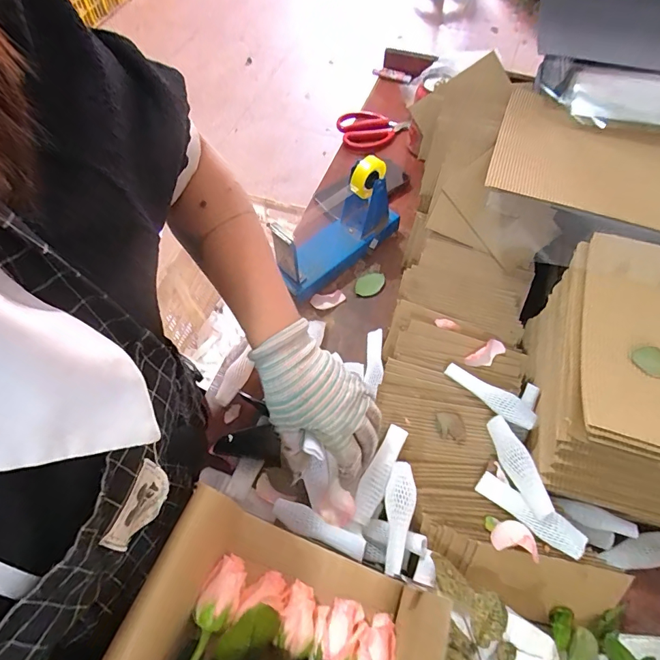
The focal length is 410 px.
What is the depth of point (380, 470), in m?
0.39
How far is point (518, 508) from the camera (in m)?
0.37
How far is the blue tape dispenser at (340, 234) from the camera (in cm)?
55.2
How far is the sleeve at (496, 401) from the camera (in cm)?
43.4
